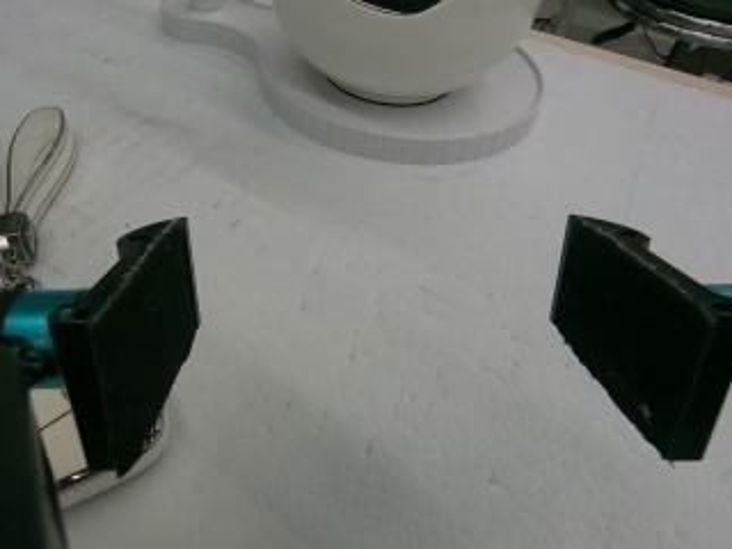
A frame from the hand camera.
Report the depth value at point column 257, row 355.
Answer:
Approx. 16.9 cm
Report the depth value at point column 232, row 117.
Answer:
Approx. 26.3 cm
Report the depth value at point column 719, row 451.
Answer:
Approx. 16.6 cm
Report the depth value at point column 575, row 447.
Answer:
Approx. 16.1 cm
